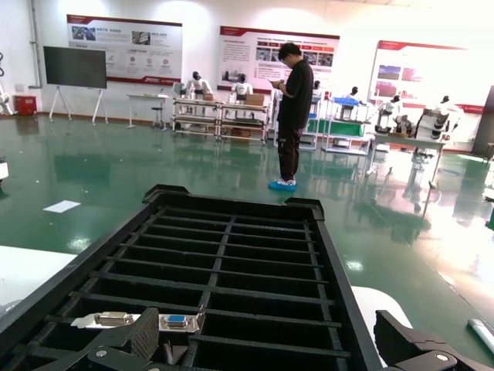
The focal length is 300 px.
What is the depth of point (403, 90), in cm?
616.2
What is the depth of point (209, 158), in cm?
482.1
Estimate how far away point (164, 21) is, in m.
6.086
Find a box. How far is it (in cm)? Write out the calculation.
Location: (25, 103)
Edge pixels: (25, 96), (25, 115)
Apparent span = 115 - 96 = 19 px
Physical span ≈ 40.5 cm
Depth = focal length · physical span / apparent span = 300 · 40.5 / 19 = 639.5 cm
